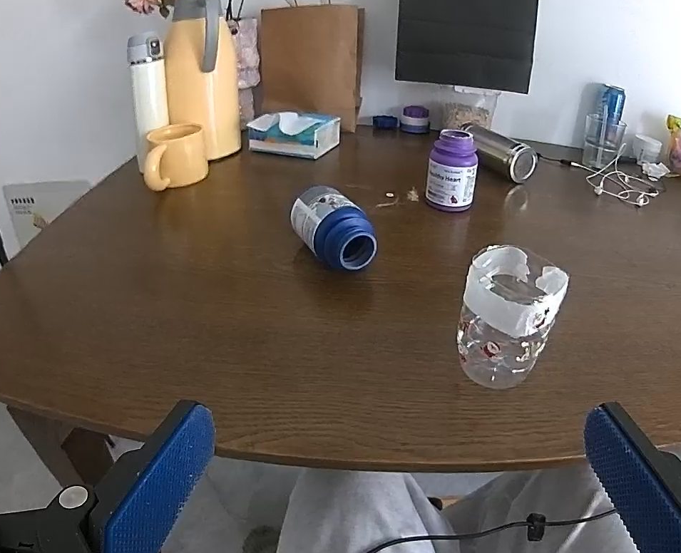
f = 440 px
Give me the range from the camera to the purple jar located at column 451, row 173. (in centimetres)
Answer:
52 centimetres.
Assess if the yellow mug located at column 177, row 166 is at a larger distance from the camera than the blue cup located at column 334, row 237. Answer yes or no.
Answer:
Yes.
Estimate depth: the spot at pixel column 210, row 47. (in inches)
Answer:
23 inches.
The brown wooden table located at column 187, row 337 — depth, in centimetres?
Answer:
36 centimetres.
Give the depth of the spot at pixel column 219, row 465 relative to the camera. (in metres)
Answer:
1.05 metres.
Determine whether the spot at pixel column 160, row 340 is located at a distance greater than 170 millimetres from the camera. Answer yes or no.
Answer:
Yes.
